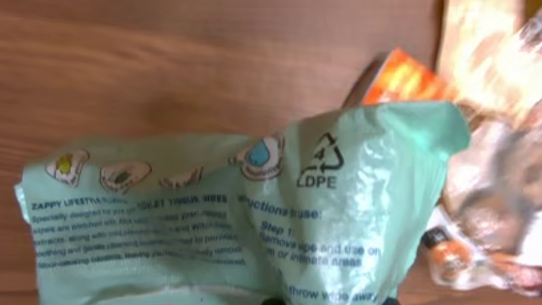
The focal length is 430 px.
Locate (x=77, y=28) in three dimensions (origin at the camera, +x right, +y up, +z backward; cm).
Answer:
(-11.8, 7.6, -28.1)

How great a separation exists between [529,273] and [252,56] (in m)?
0.244

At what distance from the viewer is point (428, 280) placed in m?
0.303

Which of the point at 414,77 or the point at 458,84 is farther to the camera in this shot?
the point at 458,84

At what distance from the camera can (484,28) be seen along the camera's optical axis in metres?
0.286

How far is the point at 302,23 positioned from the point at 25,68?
175 mm

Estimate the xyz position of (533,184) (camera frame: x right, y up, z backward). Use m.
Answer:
(0.182, -0.022, -0.283)

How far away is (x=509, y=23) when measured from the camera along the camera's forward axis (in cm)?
28.6

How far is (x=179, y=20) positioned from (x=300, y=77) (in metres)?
0.084

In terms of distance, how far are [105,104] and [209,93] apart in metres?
0.065

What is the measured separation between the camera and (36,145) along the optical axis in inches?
11.33

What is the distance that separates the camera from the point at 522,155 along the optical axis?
0.284m

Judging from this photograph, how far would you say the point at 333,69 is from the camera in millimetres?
287

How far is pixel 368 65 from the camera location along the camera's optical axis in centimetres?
28.7

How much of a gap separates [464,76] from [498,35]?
0.121 ft

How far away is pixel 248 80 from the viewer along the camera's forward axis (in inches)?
11.28

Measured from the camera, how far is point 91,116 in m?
0.287

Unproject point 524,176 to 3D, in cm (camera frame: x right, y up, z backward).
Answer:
(17.5, -1.6, -28.3)

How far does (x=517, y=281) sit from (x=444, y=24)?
0.615 ft

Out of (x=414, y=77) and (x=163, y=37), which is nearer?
(x=414, y=77)
